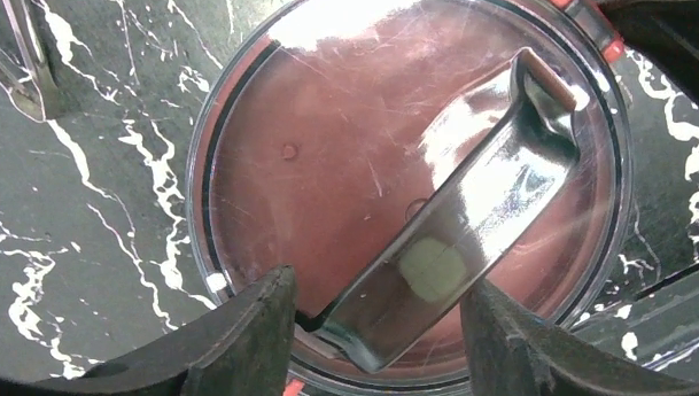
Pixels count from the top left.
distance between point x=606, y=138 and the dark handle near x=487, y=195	5.9 cm
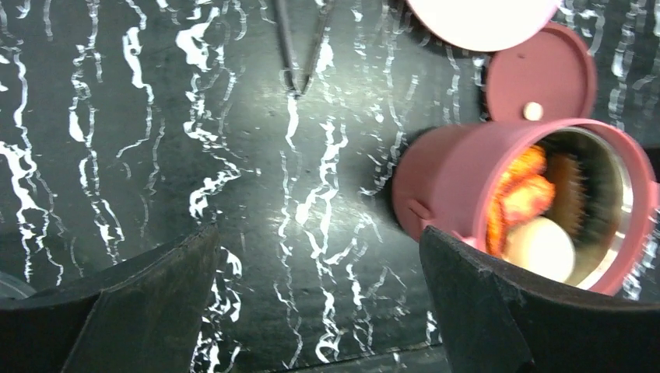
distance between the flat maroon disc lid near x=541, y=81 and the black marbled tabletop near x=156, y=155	43.2 cm
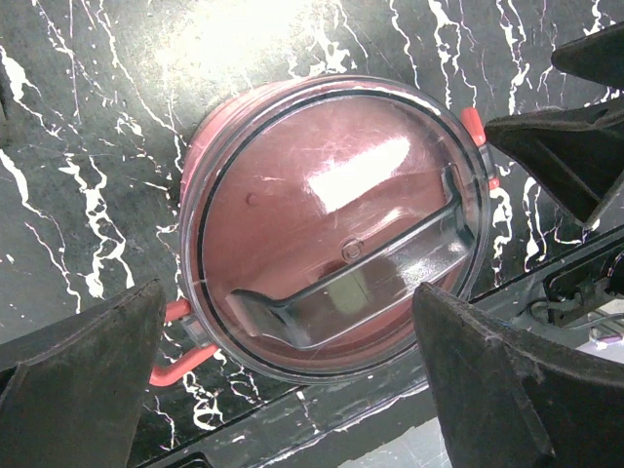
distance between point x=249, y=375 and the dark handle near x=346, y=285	28.4 cm
